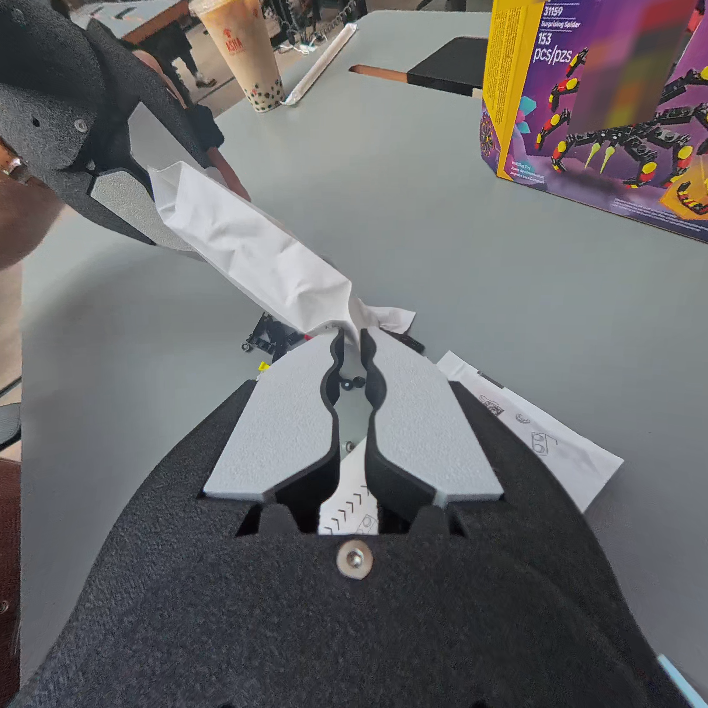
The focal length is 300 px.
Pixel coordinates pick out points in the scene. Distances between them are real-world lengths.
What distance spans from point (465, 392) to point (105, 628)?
0.090 m

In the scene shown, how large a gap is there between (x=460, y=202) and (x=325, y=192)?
14.9 cm

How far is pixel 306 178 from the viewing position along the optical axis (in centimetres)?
35.2

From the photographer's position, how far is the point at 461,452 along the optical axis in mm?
72

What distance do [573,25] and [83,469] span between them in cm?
44.8

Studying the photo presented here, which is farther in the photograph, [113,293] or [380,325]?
[113,293]

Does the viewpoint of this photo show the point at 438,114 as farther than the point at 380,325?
Yes

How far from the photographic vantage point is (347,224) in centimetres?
29.2

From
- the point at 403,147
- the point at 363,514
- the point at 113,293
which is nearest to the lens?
the point at 363,514

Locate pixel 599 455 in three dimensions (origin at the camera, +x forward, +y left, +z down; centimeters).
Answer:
(13.8, -11.4, 4.7)

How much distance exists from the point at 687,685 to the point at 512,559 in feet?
0.474

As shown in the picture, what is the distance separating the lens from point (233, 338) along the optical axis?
0.863 feet

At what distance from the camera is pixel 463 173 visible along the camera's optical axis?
0.921ft

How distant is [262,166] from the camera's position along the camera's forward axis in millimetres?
398

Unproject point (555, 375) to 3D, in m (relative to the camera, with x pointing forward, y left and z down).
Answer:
(0.175, -0.119, 0.013)

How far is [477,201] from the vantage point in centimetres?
25.8

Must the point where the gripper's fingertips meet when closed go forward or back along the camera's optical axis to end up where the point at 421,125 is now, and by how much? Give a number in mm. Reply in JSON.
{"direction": "forward", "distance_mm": 194}

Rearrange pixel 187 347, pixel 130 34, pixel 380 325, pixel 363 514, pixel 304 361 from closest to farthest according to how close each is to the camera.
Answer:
pixel 304 361, pixel 363 514, pixel 380 325, pixel 187 347, pixel 130 34

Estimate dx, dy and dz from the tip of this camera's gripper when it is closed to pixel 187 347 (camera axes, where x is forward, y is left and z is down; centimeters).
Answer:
(13.0, 15.2, 0.4)

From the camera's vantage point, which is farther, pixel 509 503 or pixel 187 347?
pixel 187 347

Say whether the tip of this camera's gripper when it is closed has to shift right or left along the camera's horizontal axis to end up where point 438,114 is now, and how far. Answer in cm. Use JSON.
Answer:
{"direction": "right", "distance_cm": 9.7}

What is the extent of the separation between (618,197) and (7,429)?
31.26 inches

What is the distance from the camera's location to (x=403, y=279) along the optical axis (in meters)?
0.240

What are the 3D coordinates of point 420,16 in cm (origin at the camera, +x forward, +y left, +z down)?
(48.6, -10.9, -55.2)

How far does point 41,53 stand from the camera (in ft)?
0.473

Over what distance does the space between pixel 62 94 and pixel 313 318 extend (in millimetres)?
178

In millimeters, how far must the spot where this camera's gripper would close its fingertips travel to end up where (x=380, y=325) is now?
83
